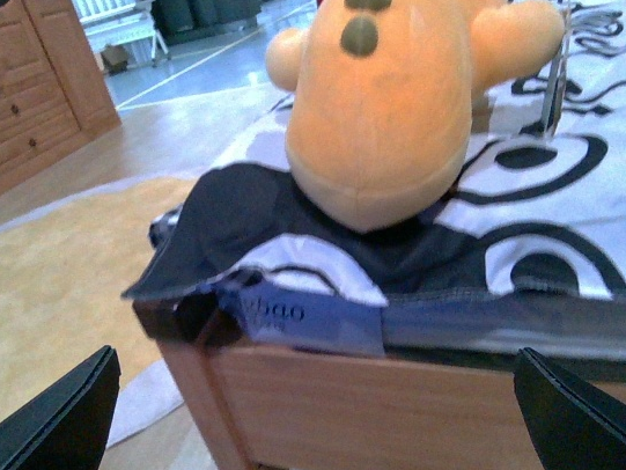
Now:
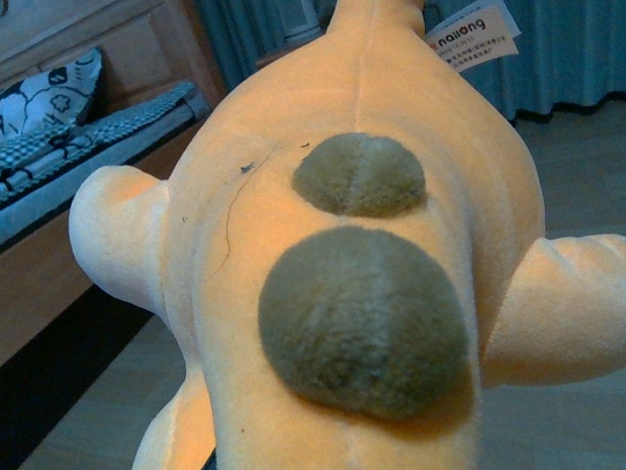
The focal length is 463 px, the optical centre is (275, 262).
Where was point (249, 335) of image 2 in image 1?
moved
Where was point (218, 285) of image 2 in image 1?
moved
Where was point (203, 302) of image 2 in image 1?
moved
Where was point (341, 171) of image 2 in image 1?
moved
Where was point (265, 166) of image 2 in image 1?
moved
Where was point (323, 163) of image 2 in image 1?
moved
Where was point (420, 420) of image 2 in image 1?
on the gripper
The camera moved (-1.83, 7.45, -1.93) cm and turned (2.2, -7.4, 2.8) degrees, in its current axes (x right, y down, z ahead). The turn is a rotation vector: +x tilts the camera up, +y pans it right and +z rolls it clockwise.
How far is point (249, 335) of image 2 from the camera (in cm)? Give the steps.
In image 1: it moved, so can't triangulate
Depth ~ 6.4 cm
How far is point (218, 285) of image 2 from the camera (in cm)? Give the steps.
In image 1: it moved, so can't triangulate
Depth ~ 7.0 cm
